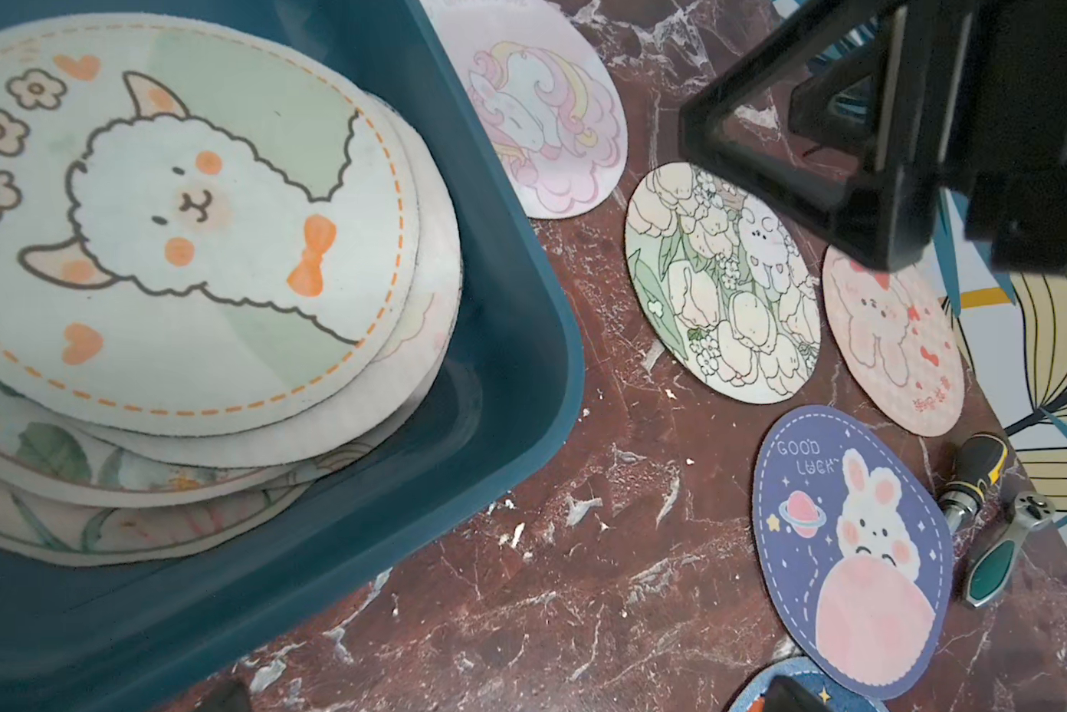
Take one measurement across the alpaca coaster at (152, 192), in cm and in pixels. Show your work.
True span ≈ 16.9 cm
Edge pixels: (112, 425), (189, 21)
Span in the image = √((189 - 112)² + (425 - 21)²) = 411 px
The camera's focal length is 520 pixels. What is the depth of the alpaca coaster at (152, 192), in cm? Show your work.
Depth = focal length · true span / span in the image = 520 · 16.9 / 411 = 21.4 cm
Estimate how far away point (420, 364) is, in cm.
23.2
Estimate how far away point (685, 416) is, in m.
0.322
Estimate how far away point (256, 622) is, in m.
0.139
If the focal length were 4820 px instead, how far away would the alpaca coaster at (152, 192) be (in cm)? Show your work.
Depth = focal length · true span / span in the image = 4820 · 16.9 / 411 = 198.2 cm
